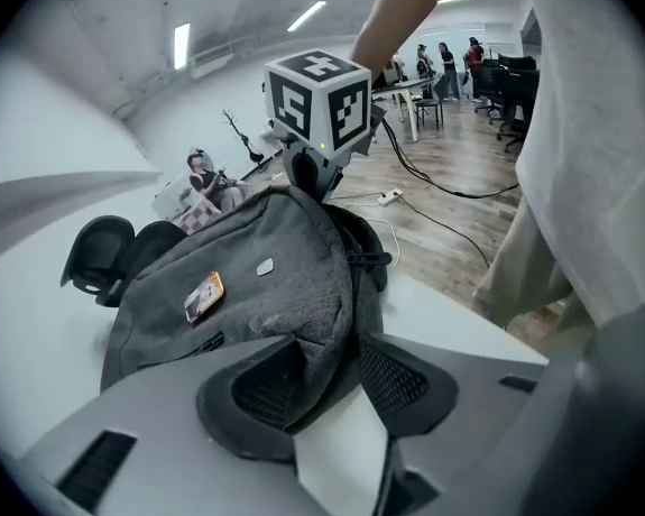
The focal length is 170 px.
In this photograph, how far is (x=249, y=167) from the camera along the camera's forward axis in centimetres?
368.6

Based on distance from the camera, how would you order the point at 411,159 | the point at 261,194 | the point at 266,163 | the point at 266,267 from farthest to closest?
the point at 266,163, the point at 411,159, the point at 261,194, the point at 266,267

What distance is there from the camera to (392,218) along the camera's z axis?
4.093 feet

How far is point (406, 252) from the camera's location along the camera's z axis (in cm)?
102.8

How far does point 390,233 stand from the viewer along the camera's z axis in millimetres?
1166

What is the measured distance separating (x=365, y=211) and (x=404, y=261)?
0.618 m

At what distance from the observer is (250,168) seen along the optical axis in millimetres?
3714

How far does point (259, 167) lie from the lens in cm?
382.2

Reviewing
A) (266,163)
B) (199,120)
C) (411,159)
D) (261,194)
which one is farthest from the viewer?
(266,163)

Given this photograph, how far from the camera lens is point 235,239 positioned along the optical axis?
19.4cm

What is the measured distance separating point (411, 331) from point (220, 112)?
4800 millimetres

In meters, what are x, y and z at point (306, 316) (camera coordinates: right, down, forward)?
(-0.012, 0.043, 0.120)

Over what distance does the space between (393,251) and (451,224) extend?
47.5cm

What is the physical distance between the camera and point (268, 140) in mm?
3648

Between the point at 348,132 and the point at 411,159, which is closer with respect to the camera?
the point at 348,132

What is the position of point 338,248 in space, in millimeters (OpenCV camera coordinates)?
(13, -8, 137)

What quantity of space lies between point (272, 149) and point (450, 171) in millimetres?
4081

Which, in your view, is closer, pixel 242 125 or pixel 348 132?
pixel 348 132

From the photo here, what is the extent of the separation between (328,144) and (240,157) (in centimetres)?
449.1

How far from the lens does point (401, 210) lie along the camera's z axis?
125.9 cm

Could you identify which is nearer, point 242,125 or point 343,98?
point 343,98

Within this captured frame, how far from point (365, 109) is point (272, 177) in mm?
3388

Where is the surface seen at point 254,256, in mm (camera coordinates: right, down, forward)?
(-74, -2, 175)
